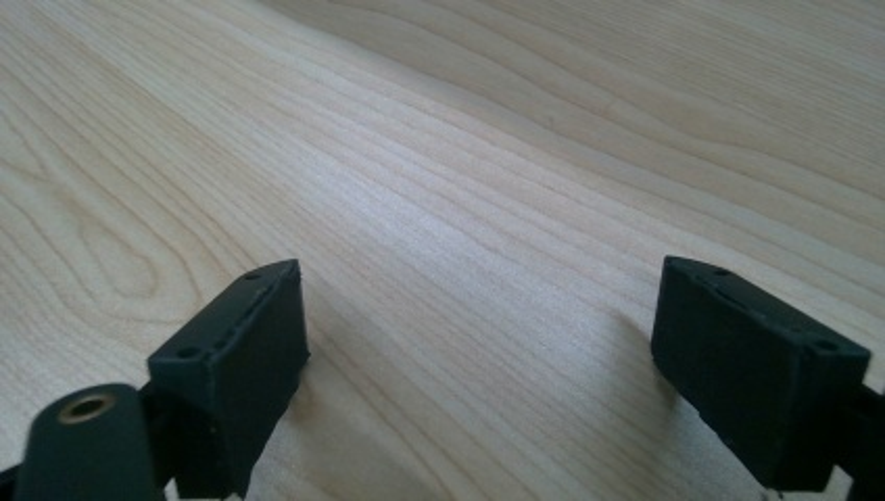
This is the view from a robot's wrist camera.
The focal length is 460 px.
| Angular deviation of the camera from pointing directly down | 28° |
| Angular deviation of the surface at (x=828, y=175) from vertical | 90° |
